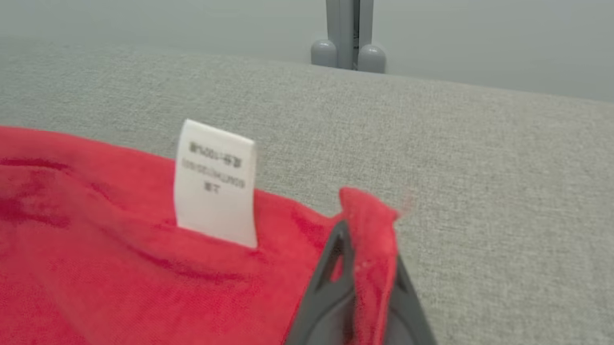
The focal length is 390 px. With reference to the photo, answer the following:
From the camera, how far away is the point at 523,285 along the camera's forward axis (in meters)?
0.145

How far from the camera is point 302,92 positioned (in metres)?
0.268

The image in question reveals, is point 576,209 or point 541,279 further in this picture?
point 576,209

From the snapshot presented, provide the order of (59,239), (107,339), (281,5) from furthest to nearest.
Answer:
(281,5)
(59,239)
(107,339)

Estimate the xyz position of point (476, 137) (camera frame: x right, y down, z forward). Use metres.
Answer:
(0.099, -0.021, 0.221)

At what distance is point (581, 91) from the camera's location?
0.491 meters

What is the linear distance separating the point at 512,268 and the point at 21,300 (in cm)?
19.3

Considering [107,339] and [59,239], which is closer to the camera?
[107,339]

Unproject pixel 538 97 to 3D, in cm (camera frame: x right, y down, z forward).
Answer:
(16.6, -5.6, 26.6)

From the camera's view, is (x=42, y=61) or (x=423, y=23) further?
(x=423, y=23)

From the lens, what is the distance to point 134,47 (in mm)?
339

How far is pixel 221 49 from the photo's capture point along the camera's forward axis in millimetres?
638

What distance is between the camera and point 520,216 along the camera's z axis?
0.562ft

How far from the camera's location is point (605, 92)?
1.576 ft

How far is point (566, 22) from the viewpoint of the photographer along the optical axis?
1.469ft

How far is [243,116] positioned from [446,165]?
123 millimetres

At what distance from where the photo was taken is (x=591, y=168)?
195mm

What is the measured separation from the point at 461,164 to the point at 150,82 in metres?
0.212

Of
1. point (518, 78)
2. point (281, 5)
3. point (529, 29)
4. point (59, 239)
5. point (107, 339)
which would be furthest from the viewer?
point (281, 5)

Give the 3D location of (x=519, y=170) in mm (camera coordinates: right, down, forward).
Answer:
(113, -2, 196)

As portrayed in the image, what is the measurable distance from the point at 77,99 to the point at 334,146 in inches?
6.66

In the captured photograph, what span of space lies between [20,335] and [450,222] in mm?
173

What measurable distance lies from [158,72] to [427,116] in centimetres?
19.0
